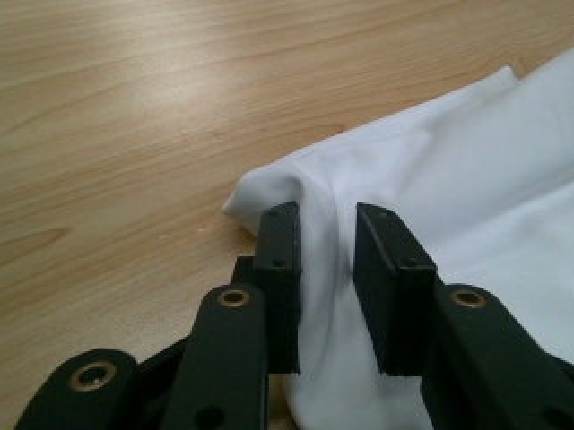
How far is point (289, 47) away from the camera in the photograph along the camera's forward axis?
0.556 feet

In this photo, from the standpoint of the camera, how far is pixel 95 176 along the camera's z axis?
0.124 m

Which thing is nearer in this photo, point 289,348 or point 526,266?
point 289,348

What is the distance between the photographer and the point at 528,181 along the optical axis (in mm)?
115

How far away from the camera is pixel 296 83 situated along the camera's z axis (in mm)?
157

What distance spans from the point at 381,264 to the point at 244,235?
0.042 meters

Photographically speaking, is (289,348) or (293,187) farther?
(293,187)

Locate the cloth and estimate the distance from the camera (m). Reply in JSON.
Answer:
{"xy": [530, 199], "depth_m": 0.116}

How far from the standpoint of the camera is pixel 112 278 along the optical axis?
0.351 ft

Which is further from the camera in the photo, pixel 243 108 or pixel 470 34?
pixel 470 34

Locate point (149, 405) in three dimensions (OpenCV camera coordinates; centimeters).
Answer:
(-2.2, 3.0, 6.2)

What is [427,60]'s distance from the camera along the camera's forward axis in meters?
0.174

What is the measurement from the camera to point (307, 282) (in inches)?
3.60

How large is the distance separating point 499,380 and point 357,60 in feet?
0.488

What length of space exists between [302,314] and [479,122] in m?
0.088

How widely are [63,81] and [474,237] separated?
15.2cm

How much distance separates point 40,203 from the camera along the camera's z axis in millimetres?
117

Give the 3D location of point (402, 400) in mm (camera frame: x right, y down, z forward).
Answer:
(24, 39, 81)
